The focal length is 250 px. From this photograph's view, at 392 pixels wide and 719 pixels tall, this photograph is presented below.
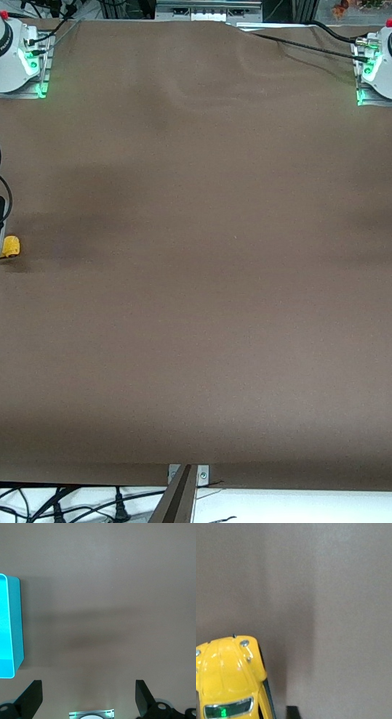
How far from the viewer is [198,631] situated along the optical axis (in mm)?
167

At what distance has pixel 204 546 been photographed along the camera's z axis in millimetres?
163

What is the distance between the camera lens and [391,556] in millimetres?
175

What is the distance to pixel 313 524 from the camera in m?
0.168

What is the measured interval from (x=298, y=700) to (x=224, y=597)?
0.088 m

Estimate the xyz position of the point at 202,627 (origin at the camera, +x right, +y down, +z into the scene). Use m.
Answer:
(-0.063, 0.005, 0.167)

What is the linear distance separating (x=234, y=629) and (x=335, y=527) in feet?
0.311

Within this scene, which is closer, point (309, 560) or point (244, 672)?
point (244, 672)

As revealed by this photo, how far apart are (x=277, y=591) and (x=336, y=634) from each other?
0.050 metres

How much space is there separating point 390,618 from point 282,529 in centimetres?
9.4

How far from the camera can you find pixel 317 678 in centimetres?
17.7

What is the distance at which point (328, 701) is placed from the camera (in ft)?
0.589

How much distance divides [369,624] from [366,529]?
0.063 metres

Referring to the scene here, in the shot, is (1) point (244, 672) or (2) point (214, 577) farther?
(2) point (214, 577)

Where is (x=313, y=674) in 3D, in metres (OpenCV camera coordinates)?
(0.013, 0.037, 0.177)

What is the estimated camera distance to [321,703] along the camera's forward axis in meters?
0.179

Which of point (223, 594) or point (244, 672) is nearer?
point (244, 672)

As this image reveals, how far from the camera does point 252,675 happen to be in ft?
0.474

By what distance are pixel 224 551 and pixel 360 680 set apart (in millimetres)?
128

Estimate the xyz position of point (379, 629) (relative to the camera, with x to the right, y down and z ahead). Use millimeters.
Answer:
(57, 6, 178)

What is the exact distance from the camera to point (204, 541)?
0.533 ft
